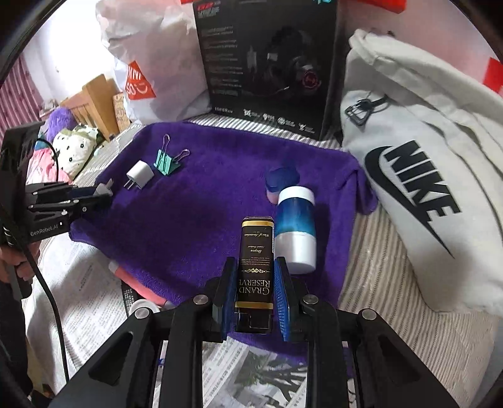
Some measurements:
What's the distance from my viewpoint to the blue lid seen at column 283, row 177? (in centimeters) The depth is 18.5 centimeters.
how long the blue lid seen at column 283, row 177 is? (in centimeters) It's about 3.5 centimeters long.
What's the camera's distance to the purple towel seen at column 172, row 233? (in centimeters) That's 19.6 centimeters.
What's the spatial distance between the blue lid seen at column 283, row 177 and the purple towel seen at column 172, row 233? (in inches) Roughly 5.2 inches.
